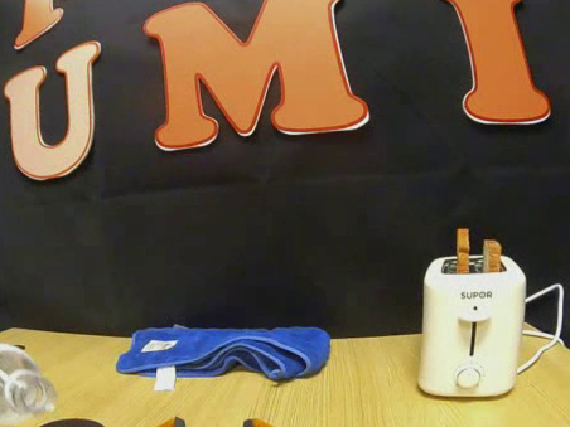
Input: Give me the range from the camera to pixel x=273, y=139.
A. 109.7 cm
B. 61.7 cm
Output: B
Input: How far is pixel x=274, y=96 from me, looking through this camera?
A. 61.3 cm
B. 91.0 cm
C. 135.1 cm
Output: A
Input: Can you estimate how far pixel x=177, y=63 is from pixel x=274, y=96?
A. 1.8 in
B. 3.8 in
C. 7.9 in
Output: C
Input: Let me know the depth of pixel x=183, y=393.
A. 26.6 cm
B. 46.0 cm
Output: B
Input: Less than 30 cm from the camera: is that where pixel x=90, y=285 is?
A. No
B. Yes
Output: A
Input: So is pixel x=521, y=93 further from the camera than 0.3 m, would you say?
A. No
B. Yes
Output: B
